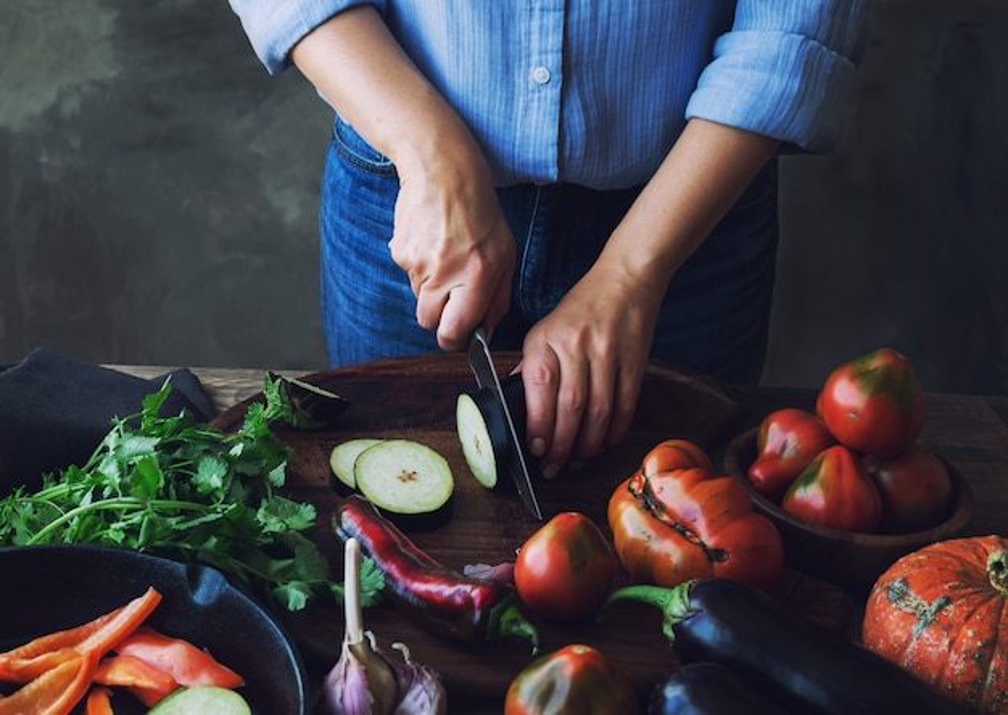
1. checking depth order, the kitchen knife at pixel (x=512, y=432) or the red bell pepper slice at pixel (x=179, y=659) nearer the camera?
It's the red bell pepper slice.
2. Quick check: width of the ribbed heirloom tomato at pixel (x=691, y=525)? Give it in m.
About 0.107 metres across.
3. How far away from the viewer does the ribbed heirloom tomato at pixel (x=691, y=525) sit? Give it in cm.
It's about 108.8 centimetres away.
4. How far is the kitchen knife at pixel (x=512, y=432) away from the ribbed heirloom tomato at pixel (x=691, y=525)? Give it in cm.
Straight line: 15.5 centimetres.
